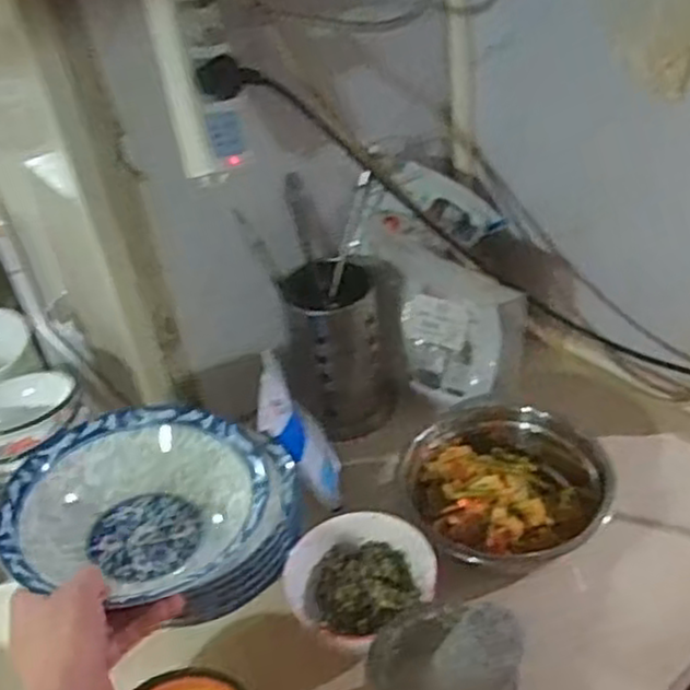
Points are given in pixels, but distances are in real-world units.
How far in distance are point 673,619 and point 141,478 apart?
1.599 ft

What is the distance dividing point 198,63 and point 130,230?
17.5 centimetres

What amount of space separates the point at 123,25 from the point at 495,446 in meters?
0.507

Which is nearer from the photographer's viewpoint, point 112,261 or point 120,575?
point 120,575

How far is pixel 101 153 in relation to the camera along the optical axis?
69.4 cm

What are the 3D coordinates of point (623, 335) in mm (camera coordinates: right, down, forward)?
(320, -11, 920)

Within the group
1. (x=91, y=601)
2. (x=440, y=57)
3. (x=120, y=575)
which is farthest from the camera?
(x=440, y=57)

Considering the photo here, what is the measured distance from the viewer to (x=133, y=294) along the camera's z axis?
0.773 m

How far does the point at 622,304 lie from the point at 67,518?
0.632m

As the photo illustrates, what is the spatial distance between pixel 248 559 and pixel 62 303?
19.91 inches

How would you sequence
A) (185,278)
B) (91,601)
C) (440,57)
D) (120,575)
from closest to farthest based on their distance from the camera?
(91,601) → (120,575) → (185,278) → (440,57)

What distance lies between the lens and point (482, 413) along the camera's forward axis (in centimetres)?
80.5

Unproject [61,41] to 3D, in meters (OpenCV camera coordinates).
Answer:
(-0.220, -0.235, 0.639)

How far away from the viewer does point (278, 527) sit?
2.261ft

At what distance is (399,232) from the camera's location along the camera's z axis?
2.834ft

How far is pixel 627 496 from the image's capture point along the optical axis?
817 mm

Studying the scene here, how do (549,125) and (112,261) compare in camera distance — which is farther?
(549,125)

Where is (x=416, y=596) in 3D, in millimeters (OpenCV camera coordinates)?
(62, 218, 686)

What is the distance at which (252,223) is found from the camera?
2.575 ft

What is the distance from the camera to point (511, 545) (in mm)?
715

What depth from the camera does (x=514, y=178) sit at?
941mm

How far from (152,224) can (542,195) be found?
1.468ft

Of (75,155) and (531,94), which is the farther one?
(531,94)
